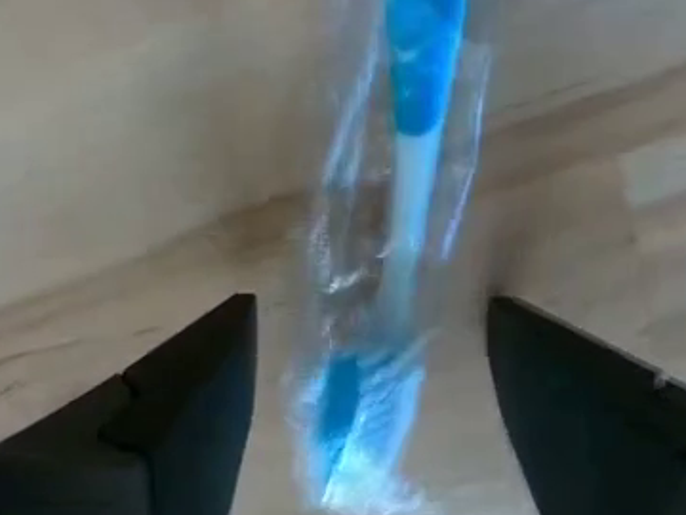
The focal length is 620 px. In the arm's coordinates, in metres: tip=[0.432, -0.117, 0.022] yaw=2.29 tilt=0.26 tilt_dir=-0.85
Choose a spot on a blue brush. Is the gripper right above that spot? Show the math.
Blue brush: pixel (370, 382)
Where the gripper would land: (394, 314)
Gap right in the picture ≈ -0.002 m
Gap up in the picture ≈ -0.007 m
Picture right, in the arm's axes = (cos(yaw), sin(yaw)) = (cos(2.29), sin(2.29)) = (-0.659, 0.752)
Picture up, in the arm's axes = (-sin(yaw), cos(yaw)) = (-0.752, -0.659)
Move = gap right × picture right + gap up × picture up = -0.002 × (-0.659, 0.752) + (-0.007) × (-0.752, -0.659) = (0.007, 0.003) m
Goal = tip + move = (0.432, -0.117) + (0.007, 0.003) = (0.439, -0.114) m
Distance to move = √(0.007² + 0.003²) = 0.008 m
Lined up (within 0.02 m)? 0.008 < 0.02, so yes
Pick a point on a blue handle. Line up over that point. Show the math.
Blue handle: pixel (425, 12)
Where the gripper would land: (394, 314)
Gap right in the picture ≈ 0.003 m
Gap up in the picture ≈ 0.052 m
Picture right, in the arm's axes = (cos(yaw), sin(yaw)) = (cos(2.29), sin(2.29)) = (-0.659, 0.752)
Picture up, in the arm's axes = (-sin(yaw), cos(yaw)) = (-0.752, -0.659)
Move = gap right × picture right + gap up × picture up = 0.003 × (-0.659, 0.752) + 0.052 × (-0.752, -0.659) = (-0.041, -0.032) m
Goal = tip + move = (0.432, -0.117) + (-0.041, -0.032) = (0.391, -0.149) m
Distance to move = √((-0.041)² + (-0.032)²) = 0.052 m
Lined up before the move (within 0.02 m)? 0.052 ≥ 0.02, so no
